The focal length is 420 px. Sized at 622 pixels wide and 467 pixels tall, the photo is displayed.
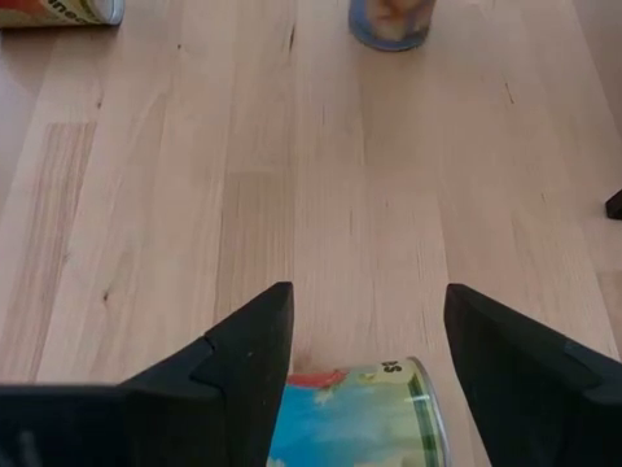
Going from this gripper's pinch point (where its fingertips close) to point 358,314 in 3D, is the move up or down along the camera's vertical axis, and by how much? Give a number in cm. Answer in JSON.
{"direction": "down", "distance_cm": 2.9}

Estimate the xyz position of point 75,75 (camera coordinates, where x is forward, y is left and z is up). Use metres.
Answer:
(0.322, 0.176, 0.118)

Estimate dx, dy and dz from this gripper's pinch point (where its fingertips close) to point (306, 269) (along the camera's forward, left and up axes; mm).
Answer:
(149, 18, -3)

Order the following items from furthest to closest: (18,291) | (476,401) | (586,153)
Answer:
(586,153), (18,291), (476,401)

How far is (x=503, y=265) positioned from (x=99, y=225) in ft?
0.839

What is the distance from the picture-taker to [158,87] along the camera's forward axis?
31.6 cm

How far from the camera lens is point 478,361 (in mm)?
84

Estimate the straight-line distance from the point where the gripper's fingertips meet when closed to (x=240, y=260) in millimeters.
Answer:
164

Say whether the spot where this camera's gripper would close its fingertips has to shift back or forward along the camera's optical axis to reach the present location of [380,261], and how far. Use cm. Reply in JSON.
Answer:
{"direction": "forward", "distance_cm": 15.0}

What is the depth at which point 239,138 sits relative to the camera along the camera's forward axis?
11.69 inches

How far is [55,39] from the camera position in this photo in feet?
1.105

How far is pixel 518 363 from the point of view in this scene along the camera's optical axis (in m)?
0.070

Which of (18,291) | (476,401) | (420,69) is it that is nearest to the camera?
(476,401)

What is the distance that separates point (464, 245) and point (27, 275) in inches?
10.55

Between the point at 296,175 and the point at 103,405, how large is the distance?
25.5cm

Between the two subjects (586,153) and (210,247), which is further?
(586,153)

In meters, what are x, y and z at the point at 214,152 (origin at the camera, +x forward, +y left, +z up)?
(0.293, 0.066, 0.056)

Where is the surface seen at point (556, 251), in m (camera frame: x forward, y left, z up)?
(0.259, -0.156, -0.011)

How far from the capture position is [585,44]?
1.077 ft

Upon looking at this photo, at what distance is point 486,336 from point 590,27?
0.375 metres

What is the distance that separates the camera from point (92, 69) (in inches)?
12.76

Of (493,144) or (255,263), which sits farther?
(493,144)

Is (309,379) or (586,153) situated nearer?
(309,379)

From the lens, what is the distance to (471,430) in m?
0.220

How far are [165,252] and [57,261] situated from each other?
65mm

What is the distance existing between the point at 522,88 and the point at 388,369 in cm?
24.6

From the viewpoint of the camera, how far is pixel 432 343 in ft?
0.783
